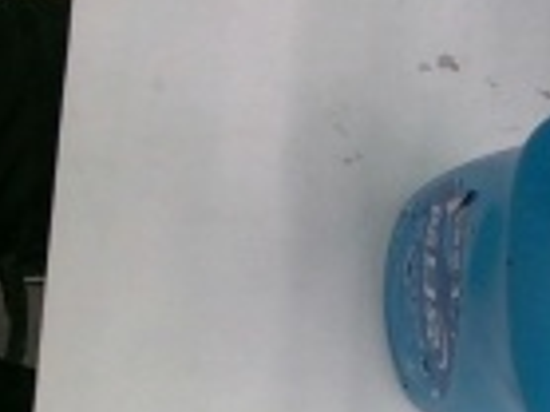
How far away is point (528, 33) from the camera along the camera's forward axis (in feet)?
1.23

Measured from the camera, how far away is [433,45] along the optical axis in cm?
37.1

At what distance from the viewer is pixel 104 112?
0.36 metres

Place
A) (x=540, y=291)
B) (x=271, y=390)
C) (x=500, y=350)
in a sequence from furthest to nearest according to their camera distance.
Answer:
(x=271, y=390) → (x=500, y=350) → (x=540, y=291)

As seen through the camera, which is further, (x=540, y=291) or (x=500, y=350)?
(x=500, y=350)

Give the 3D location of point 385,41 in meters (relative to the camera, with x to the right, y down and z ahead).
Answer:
(0.047, -0.071, 0.370)

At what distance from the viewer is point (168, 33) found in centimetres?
36.5

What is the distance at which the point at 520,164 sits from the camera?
0.674 feet

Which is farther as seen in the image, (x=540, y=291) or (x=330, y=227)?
(x=330, y=227)

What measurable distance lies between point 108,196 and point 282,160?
74mm

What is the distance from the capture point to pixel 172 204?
1.163 feet

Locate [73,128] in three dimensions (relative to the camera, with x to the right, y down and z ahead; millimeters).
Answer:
(-86, -33, 356)

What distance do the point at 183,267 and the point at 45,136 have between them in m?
0.17

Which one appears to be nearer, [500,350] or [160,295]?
[500,350]

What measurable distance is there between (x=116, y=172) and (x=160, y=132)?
25 millimetres

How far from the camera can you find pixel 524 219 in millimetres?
199

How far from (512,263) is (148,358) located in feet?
0.60

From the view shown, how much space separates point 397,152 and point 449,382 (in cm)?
11.3

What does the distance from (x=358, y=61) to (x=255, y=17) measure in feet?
0.16

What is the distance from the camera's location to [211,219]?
35.5cm

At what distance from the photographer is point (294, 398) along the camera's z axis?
34.7 centimetres

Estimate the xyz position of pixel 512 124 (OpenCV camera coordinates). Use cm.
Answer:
(9.8, -3.5, 36.8)

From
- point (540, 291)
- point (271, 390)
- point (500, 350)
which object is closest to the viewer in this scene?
point (540, 291)
